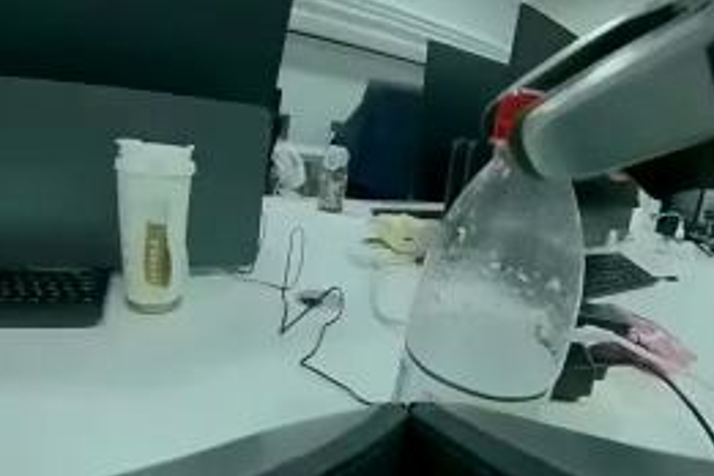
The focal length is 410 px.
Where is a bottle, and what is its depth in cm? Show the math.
Pixel: (499, 291)
Opposite edges: (436, 238), (582, 274)
Size in the image = √((582 − 436)² + (274 − 238)²) = 150 px
Physical size ≈ 5.7 cm
Depth = focal length × physical size ÷ size in the image = 410 × 5.7 ÷ 150 = 15.6 cm
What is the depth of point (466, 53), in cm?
90.7
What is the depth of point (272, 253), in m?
0.72
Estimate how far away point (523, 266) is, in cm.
14.6
